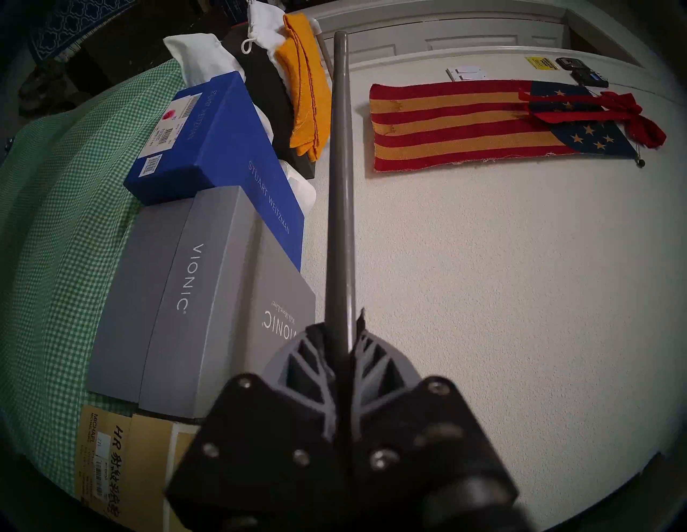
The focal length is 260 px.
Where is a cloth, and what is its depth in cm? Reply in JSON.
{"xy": [299, 54], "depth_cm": 37.4}
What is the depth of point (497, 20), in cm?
124.2
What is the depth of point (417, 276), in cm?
48.7
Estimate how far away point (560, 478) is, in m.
0.28
